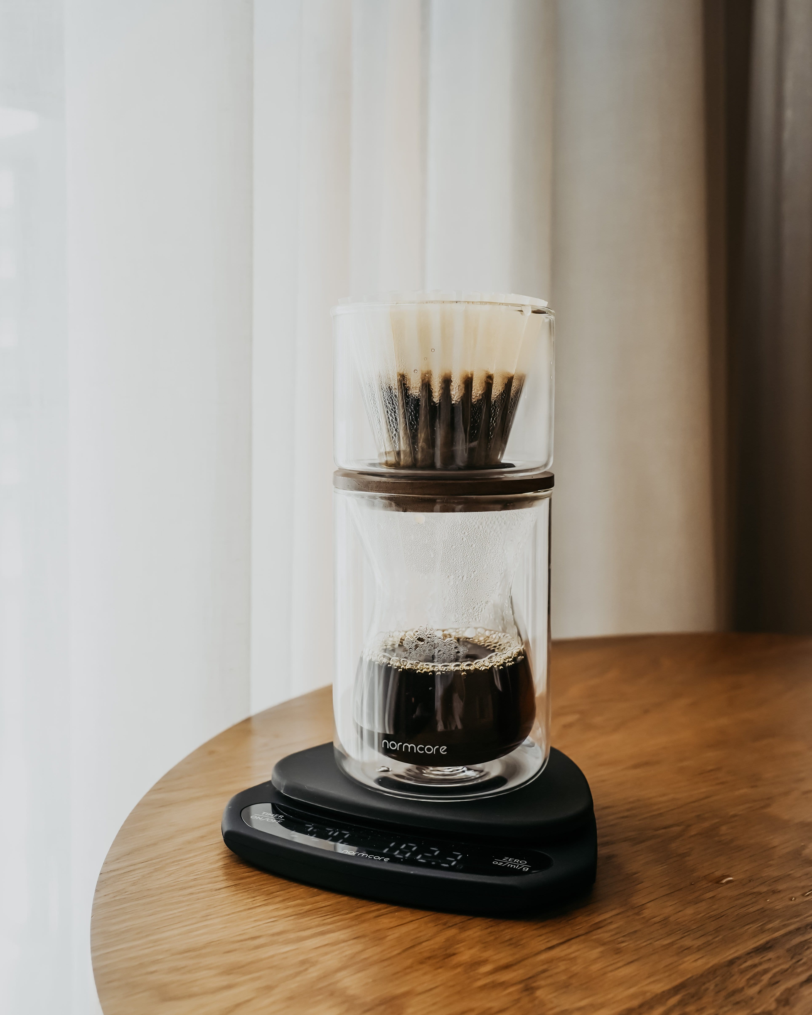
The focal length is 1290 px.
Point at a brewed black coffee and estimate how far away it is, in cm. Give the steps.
Position in the image: (445, 696)
Endpoints: (355, 700), (534, 692)
Span in pixels = √((534 − 355)² + (700 − 692)²) = 179 px
Real span ≈ 7.1 cm
Depth = focal length × real span / span in pixels = 1290 × 7.1 / 179 = 51.2 cm
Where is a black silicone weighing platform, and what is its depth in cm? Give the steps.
Position in the image: (420, 838)
Endpoints: (222, 823), (594, 851)
Span in pixels = √((594 − 222)² + (851 − 823)²) = 373 px
Real span ≈ 13.9 cm
Depth = focal length × real span / span in pixels = 1290 × 13.9 / 373 = 48.1 cm
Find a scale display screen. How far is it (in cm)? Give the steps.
Position in the image: (393, 846)
Endpoints: (244, 818), (548, 867)
Span in pixels = √((548 − 244)² + (867 − 818)²) = 308 px
Real span ≈ 11.5 cm
Depth = focal length × real span / span in pixels = 1290 × 11.5 / 308 = 48.2 cm
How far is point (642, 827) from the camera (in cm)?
52.6
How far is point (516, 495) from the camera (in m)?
0.507
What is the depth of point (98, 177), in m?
0.663
